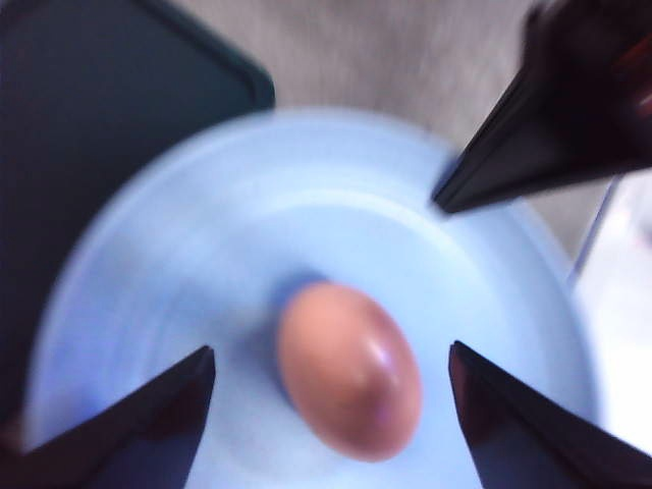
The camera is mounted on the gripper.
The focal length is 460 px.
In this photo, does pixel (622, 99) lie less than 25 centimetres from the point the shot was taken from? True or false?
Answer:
True
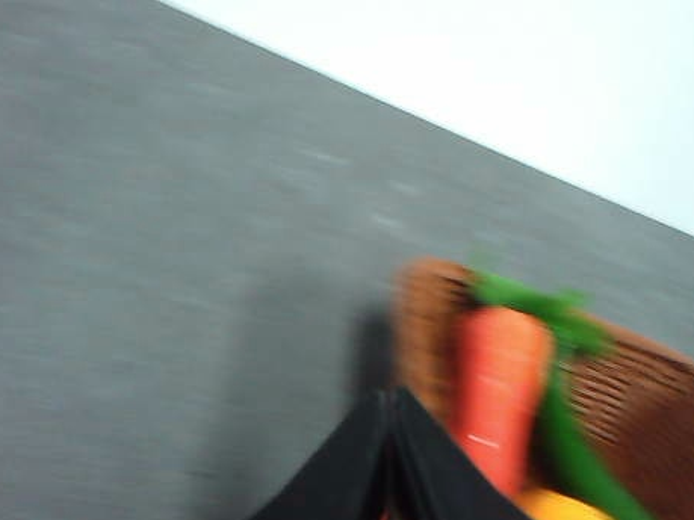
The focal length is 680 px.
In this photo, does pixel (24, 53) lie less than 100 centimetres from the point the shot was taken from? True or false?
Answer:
True
